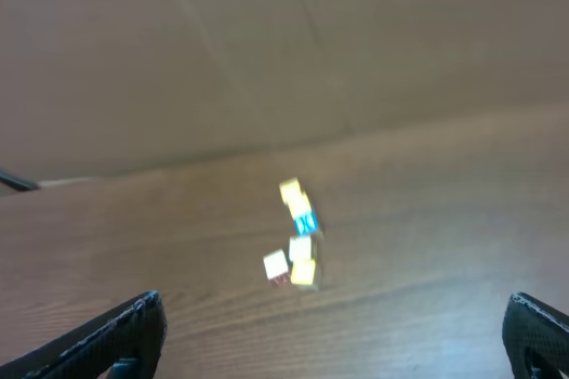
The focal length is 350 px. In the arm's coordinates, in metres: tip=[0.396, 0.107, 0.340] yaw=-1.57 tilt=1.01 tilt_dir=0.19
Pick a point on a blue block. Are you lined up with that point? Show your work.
Blue block: at (305, 221)
Spot straight below the gripper: (422, 377)
Gap right in the picture ≈ -0.136 m
Gap up in the picture ≈ 0.193 m
Picture right, in the arm's axes = (cos(yaw), sin(yaw)) = (cos(-1.57), sin(-1.57)) = (0.001, -1.000)
Picture up, in the arm's axes = (-sin(yaw), cos(yaw)) = (1.000, 0.001)
Move = gap right × picture right + gap up × picture up = -0.136 × (0.001, -1.000) + 0.193 × (1.000, 0.001) = (0.193, 0.136) m
New position = tip + move = (0.396, 0.107) + (0.193, 0.136) = (0.589, 0.243) m
Length of the move = √(0.193² + 0.136²) = 0.236 m
Lined up (within 0.02 m)? 0.236 ≥ 0.02, so no
